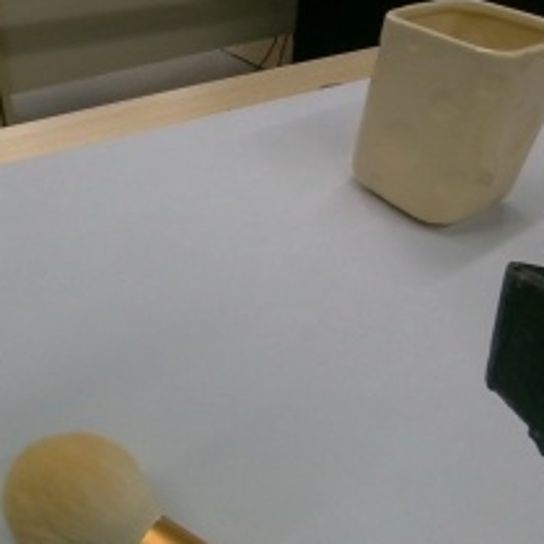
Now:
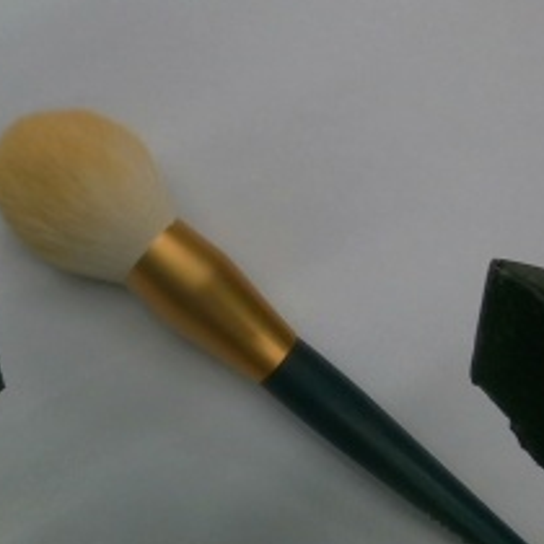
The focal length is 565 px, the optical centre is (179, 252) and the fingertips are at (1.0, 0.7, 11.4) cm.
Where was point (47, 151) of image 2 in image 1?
[52, 467]
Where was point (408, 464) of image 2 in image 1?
out of view
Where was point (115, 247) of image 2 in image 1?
out of view
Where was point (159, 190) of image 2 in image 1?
[146, 491]
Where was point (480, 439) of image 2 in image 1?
out of view
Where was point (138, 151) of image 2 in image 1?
[126, 460]
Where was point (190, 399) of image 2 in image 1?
out of view
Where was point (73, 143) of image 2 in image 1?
[73, 458]
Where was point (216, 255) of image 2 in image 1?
out of view
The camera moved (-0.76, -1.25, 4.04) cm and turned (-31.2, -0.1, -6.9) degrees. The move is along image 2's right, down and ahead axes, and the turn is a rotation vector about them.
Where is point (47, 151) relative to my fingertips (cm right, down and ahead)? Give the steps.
Match in image 1: (52, 467)
Lens distortion: small, but the point shifts too little to triangulate reliably
Depth by eye ≈ 14.4 cm
Right of the camera = (x − centre x) × depth / focal length = (47 − 179) × 14.4 / 565 = -3.4 cm
Down from the camera = (y − centre y) × depth / focal length = (151 − 252) × 14.4 / 565 = -2.6 cm
From the fingertips = (right, down, depth) − fingertips = (-3.4, -2.6, 14.4) − (1.0, 0.7, 11.4) = (-4.4, -3.3, 3.0) cm
If I closed now, would that point be between the fingertips? no
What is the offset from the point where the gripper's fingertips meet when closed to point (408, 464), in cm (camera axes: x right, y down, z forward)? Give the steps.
Match in image 1: out of view, so can't triangulate
Depth by eye ≈ 14.7 cm
Right of the camera = (x − centre x) × depth / focal length = (408 − 179) × 14.7 / 565 = 6.0 cm
Down from the camera = (y − centre y) × depth / focal length = (464 − 252) × 14.7 / 565 = 5.5 cm
From the fingertips = (right, down, depth) − fingertips = (6.0, 5.5, 14.7) − (1.0, 0.7, 11.4) = (5.0, 4.8, 3.3) cm
If I closed now, would that point be between the fingertips? no
